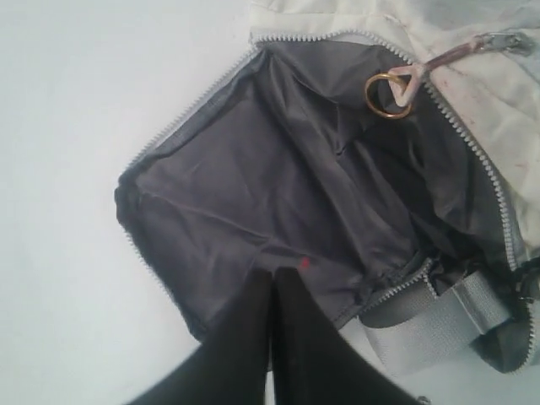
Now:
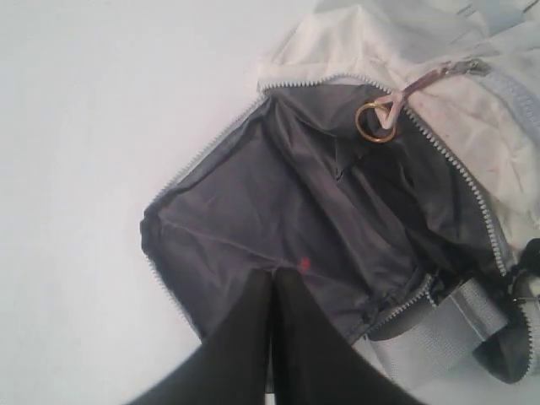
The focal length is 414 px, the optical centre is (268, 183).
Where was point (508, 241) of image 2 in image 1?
[523, 237]
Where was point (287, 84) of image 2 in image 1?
[285, 38]
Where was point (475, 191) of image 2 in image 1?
[494, 181]
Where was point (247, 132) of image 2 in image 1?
[237, 91]
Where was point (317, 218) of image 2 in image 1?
[312, 193]
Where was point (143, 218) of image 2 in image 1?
[117, 185]
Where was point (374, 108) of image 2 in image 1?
[387, 80]
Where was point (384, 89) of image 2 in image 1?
[400, 55]
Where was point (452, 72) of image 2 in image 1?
[488, 47]
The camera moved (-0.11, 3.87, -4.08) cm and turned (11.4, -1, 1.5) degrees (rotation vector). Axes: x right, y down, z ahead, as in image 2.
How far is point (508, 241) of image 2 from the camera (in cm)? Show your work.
In image 1: (523, 237)
Lens distortion: small
Corrected for the turn = (523, 237) rotated by (-11.4, 1, -1.5) degrees = (548, 318)
Parallax in y = 318 - 241 = 77 px
Pixels from centre = 318 - 183 = 135 px
Depth = (focal length * move down - pixels from centre * move ahead) / parallax = (414 * 3.87 - 135 * (-4.08)) / 77 = (1602.18 - (-550.8)) / 77 = 2152.98 / 77 = 28.0 cm
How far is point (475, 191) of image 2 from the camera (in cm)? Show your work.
In image 1: (494, 181)
Lens distortion: small
Corrected for the turn = (494, 181) rotated by (-11.4, 1, -1.5) degrees = (509, 259)
Parallax in y = 259 - 191 = 68 px
Pixels from centre = 259 - 183 = 76 px
Depth = (focal length * move down - pixels from centre * move ahead) / parallax = (414 * 3.87 - 76 * (-4.08)) / 68 = (1602.18 - (-310.08)) / 68 = 1912.26 / 68 = 28.1 cm
